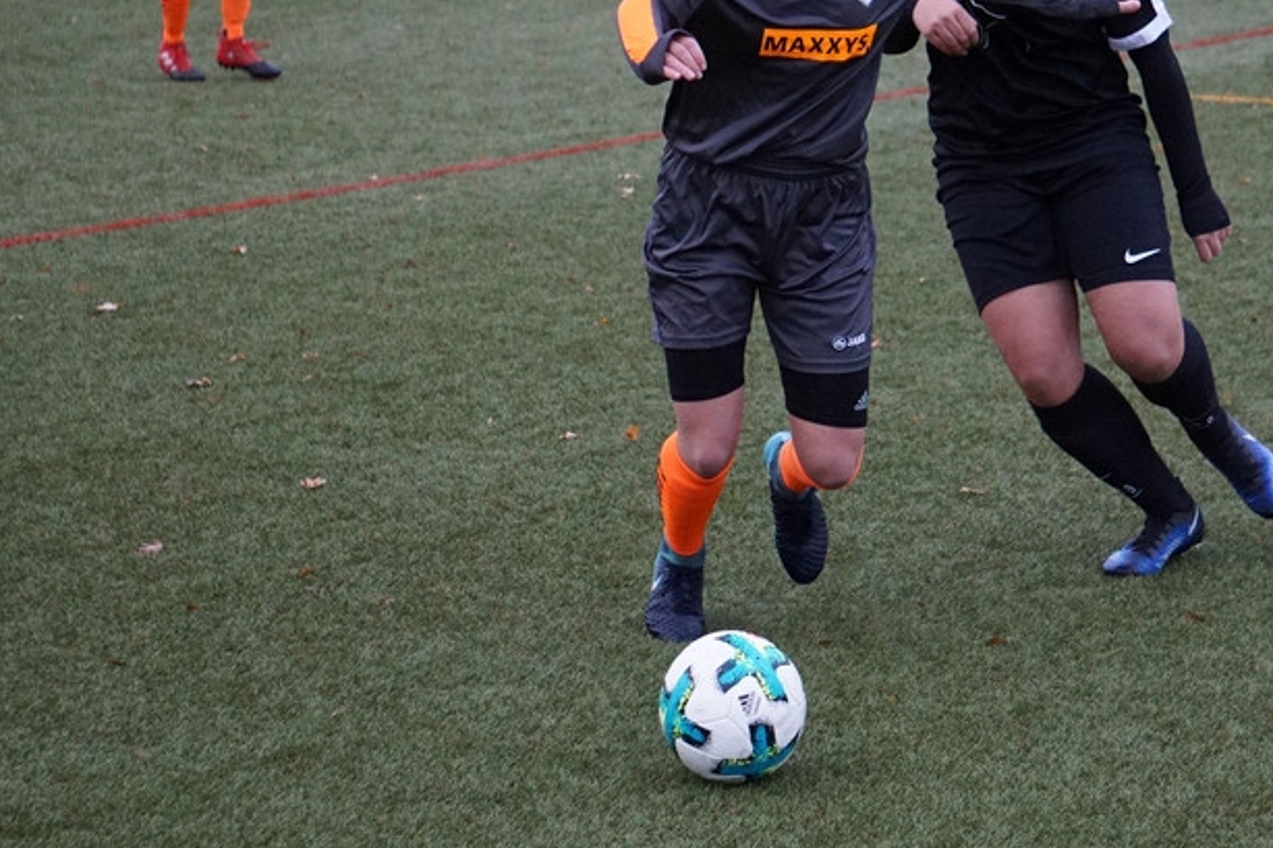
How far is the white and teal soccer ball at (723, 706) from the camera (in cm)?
428.9
